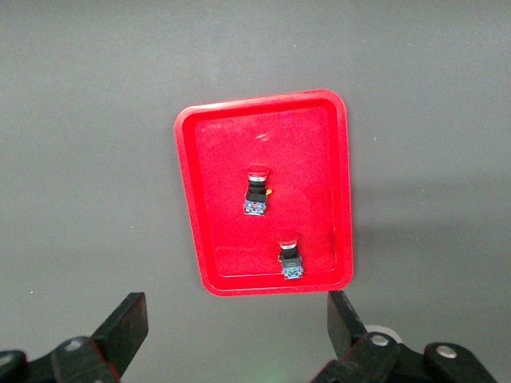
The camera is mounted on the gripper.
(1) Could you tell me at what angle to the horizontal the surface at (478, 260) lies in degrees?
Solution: Around 0°
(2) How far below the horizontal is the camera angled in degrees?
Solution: Around 75°
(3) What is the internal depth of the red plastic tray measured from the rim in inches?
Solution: Around 0.8 inches
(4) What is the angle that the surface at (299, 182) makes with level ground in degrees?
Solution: Around 1°
